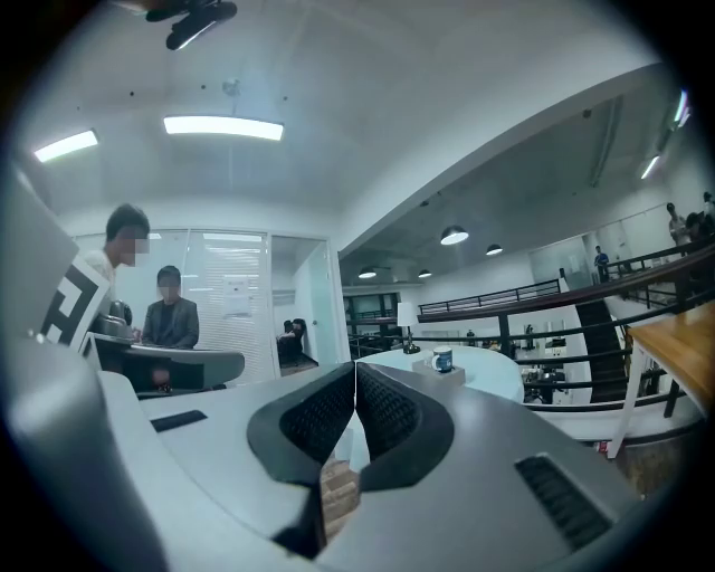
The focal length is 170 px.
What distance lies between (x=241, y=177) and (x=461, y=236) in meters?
3.498

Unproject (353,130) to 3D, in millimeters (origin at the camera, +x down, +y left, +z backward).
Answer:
(-1912, 58, -1674)

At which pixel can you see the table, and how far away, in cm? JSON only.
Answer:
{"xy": [469, 374], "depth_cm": 60.5}

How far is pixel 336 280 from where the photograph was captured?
8.249 ft

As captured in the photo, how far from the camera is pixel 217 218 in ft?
5.721

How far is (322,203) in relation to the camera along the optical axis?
8.548ft

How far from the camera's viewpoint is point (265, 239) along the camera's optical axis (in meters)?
2.073

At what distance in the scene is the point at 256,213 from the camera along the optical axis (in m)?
2.031

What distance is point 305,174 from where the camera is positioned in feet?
7.741

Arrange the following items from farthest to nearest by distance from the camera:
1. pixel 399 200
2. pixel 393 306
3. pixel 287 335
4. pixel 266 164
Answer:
pixel 393 306
pixel 287 335
pixel 266 164
pixel 399 200

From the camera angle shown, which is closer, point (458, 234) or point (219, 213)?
point (219, 213)

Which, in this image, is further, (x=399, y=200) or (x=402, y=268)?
(x=402, y=268)

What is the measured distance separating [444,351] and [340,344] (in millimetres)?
1939

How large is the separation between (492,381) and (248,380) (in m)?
2.220

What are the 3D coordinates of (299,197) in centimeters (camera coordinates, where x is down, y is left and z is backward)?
(-135.9, 91.5, -240.9)

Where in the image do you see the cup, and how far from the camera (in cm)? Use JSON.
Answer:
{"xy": [444, 360], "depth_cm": 57.4}

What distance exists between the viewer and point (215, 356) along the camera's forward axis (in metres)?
0.100

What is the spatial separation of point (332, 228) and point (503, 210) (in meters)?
4.420

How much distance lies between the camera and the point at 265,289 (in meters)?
1.961
